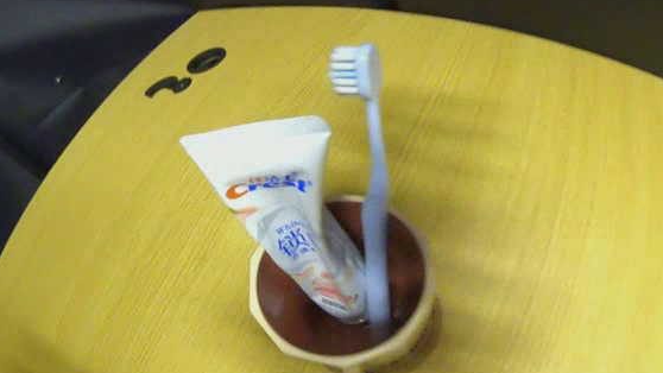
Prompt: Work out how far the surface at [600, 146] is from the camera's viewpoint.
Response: 25.7 centimeters

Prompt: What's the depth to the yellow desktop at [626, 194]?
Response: 23.0 centimeters

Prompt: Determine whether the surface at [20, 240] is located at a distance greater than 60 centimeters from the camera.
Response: no

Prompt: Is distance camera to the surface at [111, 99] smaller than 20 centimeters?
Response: no

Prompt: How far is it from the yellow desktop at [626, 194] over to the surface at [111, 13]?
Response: 67.4 centimeters

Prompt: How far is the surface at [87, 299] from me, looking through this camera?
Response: 30.0 centimeters

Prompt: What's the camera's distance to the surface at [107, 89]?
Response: 61.3 centimeters

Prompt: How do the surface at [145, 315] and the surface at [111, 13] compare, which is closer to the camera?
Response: the surface at [145, 315]

